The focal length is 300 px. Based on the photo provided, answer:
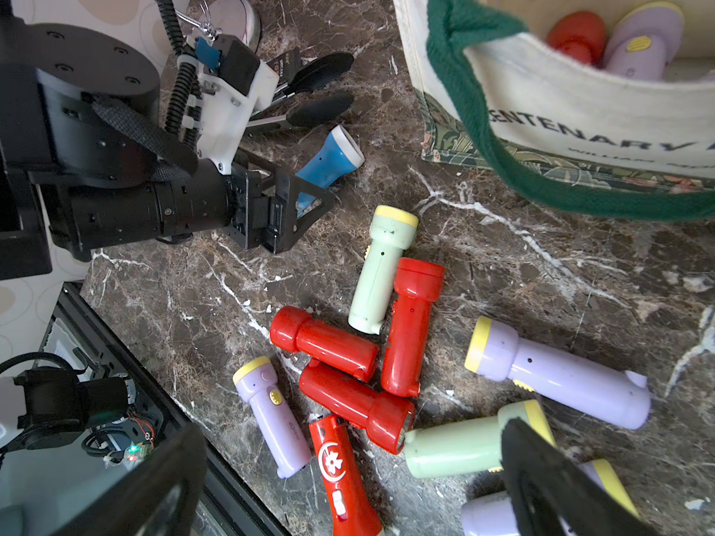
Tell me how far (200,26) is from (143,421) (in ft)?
1.846

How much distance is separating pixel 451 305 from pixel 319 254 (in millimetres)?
165

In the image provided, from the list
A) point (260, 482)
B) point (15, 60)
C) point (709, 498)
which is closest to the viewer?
point (15, 60)

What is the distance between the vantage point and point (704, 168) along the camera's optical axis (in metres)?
0.136

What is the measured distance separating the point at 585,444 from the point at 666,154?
0.220 metres

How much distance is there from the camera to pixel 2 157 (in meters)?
0.138

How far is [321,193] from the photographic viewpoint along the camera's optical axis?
0.294 meters

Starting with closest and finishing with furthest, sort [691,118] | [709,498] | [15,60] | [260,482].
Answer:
1. [691,118]
2. [15,60]
3. [709,498]
4. [260,482]

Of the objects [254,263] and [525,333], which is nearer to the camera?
[525,333]

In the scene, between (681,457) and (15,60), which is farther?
(681,457)

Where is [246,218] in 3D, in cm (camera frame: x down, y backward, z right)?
(-3.9, -25.3, -9.4)

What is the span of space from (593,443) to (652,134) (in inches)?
9.20

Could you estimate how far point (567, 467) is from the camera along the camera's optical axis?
0.073 meters

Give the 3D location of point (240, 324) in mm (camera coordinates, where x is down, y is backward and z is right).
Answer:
(72, -411, -160)

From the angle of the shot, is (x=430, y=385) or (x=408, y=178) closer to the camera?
(x=430, y=385)

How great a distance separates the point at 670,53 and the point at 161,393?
26.16 inches

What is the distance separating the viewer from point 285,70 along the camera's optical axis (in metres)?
0.416

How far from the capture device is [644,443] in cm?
23.5

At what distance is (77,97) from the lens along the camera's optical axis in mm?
138

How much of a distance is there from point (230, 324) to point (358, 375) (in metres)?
0.217

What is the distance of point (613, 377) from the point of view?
0.223 metres

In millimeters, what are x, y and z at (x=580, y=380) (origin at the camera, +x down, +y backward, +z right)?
(77, -227, 165)

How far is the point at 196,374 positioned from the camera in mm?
433
